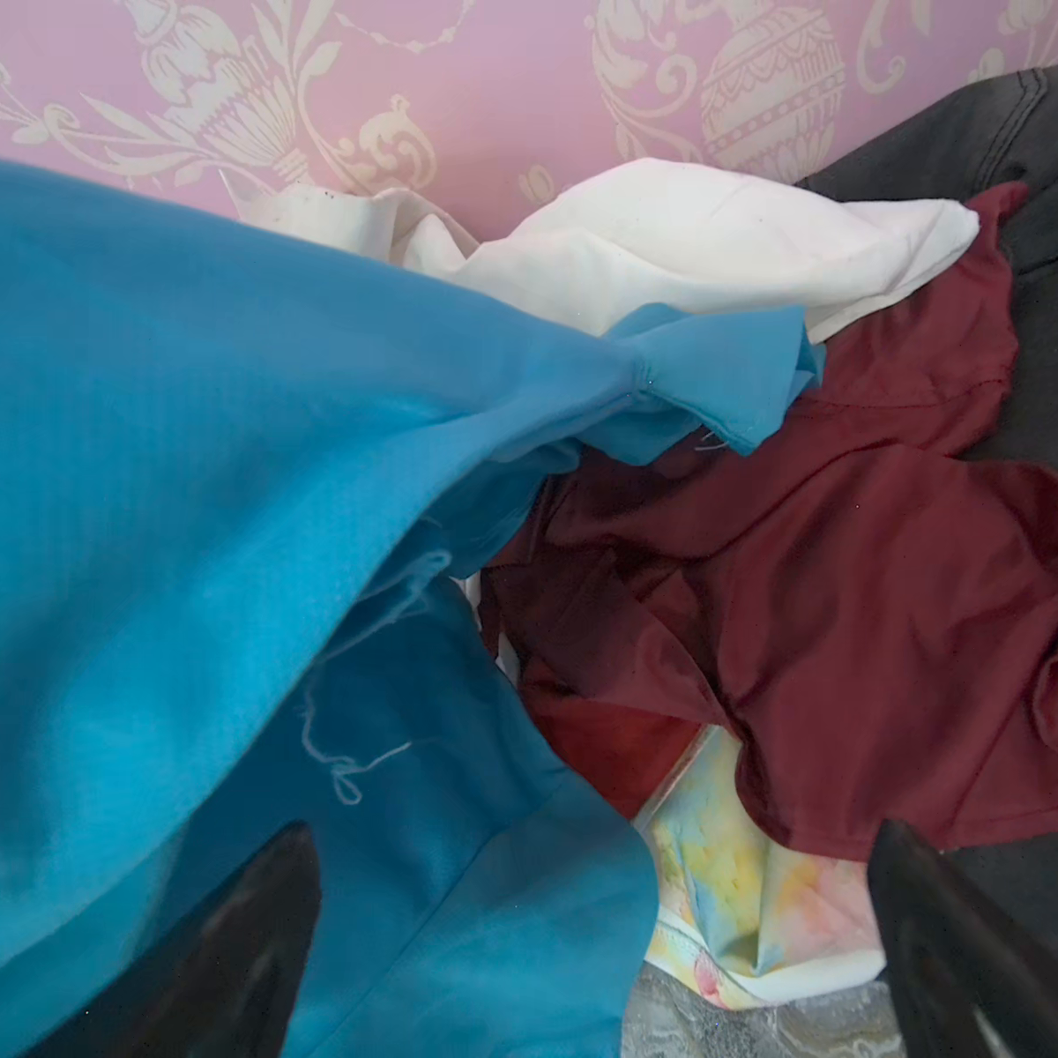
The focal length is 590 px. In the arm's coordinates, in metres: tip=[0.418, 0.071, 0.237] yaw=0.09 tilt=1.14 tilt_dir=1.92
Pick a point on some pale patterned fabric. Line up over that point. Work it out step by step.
Pale patterned fabric: at (204, 104)
Where the gripper would land: (808, 907)
Offset right in the image: about -0.219 m
Offset up in the image: about 0.376 m
Image right, in the arm's axes = (cos(yaw), sin(yaw)) = (cos(0.09), sin(0.09)) = (0.996, 0.090)
Image up, in the arm's axes = (-sin(yaw), cos(yaw)) = (-0.090, 0.996)
Move = offset right * image right + offset up * image up = -0.219 * (0.996, 0.090) + 0.376 * (-0.090, 0.996) = (-0.252, 0.355) m
Target = tip + move = (0.418, 0.071) + (-0.252, 0.355) = (0.166, 0.426) m
Distance to move = sqrt((-0.252)^2 + 0.355^2) = 0.435 m
Already lined up (within 0.02 m)? 0.435 >= 0.02, so no
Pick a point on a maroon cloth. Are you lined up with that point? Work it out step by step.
Maroon cloth: at (985, 655)
Where the gripper would land: (808, 907)
Offset right in the image: about 0.080 m
Offset up in the image: about 0.068 m
Image right, in the arm's axes = (cos(yaw), sin(yaw)) = (cos(0.09), sin(0.09)) = (0.996, 0.090)
Image up, in the arm's axes = (-sin(yaw), cos(yaw)) = (-0.090, 0.996)
Move = offset right * image right + offset up * image up = 0.080 * (0.996, 0.090) + 0.068 * (-0.090, 0.996) = (0.074, 0.075) m
Target = tip + move = (0.418, 0.071) + (0.074, 0.075) = (0.492, 0.146) m
Distance to move = sqrt(0.074^2 + 0.075^2) = 0.105 m
Lined up (within 0.02 m)? 0.105 >= 0.02, so no
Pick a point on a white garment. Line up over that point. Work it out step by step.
White garment: at (691, 236)
Where the gripper would land: (808, 907)
Offset right in the image: about 0.020 m (measured in the arm's xy plane; from this camera angle, the point appears left of the landing spot)
Offset up in the image: about 0.250 m
Image right, in the arm's axes = (cos(yaw), sin(yaw)) = (cos(0.09), sin(0.09)) = (0.996, 0.090)
Image up, in the arm's axes = (-sin(yaw), cos(yaw)) = (-0.090, 0.996)
Move = offset right * image right + offset up * image up = 0.020 * (0.996, 0.090) + 0.250 * (-0.090, 0.996) = (-0.003, 0.251) m
Target = tip + move = (0.418, 0.071) + (-0.003, 0.251) = (0.415, 0.322) m
Distance to move = sqrt((-0.003)^2 + 0.251^2) = 0.251 m
Already lined up (within 0.02 m)? 0.251 >= 0.02, so no
